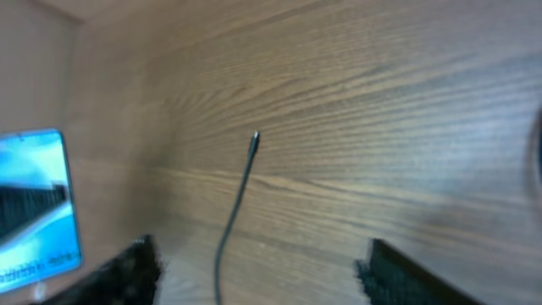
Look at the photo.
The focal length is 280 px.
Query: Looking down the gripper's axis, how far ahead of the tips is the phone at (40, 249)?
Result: Approx. 0.131 metres.
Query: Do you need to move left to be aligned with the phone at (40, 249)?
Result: Yes
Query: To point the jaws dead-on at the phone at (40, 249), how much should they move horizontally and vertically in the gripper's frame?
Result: Left by 0.227 metres, then down by 0.130 metres.
